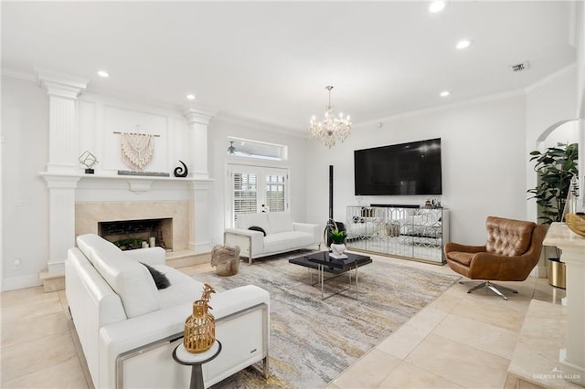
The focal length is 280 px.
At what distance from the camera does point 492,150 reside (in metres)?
4.97

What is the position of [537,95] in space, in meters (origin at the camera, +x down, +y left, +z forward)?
(-1.54, -3.81, 4.31)

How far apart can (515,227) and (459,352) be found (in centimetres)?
230

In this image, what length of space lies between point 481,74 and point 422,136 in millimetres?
1882

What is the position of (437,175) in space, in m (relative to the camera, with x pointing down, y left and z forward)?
(-0.37, -2.88, 5.51)

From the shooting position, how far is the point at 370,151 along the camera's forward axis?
21.5 ft

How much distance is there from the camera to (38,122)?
4105 mm

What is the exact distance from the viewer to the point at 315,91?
4.61 meters

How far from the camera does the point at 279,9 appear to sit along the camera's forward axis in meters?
2.57

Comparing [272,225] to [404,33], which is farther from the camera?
[272,225]

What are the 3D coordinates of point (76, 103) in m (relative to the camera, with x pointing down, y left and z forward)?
(-1.45, 3.45, 4.43)

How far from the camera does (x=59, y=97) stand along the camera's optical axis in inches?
162

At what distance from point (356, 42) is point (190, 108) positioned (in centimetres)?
353

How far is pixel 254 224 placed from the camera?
19.0 ft

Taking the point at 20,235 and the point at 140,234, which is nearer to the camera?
the point at 20,235

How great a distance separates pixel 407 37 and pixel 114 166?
489cm

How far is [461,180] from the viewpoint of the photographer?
17.5 feet

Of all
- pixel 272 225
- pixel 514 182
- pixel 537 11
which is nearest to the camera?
pixel 537 11

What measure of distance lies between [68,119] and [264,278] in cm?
384

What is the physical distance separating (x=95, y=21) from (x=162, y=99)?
2267mm

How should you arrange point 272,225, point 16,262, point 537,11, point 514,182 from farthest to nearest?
point 272,225 > point 514,182 > point 16,262 > point 537,11

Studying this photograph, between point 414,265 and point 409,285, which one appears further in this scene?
point 414,265

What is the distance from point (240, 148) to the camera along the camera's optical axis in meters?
6.68
